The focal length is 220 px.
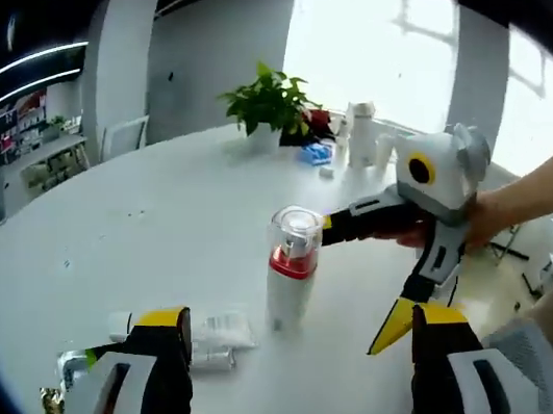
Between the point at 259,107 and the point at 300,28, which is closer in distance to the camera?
the point at 259,107

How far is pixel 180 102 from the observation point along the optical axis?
2509 mm

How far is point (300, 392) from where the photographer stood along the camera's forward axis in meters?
0.17

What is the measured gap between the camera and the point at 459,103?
1.33 meters

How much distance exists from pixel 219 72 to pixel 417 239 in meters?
2.71

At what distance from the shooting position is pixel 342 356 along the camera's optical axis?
21.4 cm

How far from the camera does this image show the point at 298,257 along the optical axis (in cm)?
17.9

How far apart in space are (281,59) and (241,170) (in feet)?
6.21

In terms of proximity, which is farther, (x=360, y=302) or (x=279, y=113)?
(x=279, y=113)

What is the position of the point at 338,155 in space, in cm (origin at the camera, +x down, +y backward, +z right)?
(-23.8, -96.3, 28.3)

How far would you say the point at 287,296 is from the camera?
0.629 feet

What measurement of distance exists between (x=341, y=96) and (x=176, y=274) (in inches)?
85.34

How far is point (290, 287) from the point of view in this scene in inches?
7.26

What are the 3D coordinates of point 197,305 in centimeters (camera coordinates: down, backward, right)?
(13.3, -26.8, -11.1)

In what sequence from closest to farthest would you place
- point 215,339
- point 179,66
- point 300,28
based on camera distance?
point 215,339 < point 300,28 < point 179,66

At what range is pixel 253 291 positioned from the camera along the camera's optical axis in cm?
30.1

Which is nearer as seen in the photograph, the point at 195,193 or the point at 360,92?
the point at 195,193

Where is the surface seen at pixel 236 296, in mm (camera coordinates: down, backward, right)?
(126, -291, -58)

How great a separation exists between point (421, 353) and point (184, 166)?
779 millimetres

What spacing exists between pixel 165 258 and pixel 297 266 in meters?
0.27

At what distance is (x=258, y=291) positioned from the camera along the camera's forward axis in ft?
0.99

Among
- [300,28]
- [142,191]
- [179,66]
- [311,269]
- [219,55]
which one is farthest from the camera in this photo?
[179,66]

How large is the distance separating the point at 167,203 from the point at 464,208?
0.56m
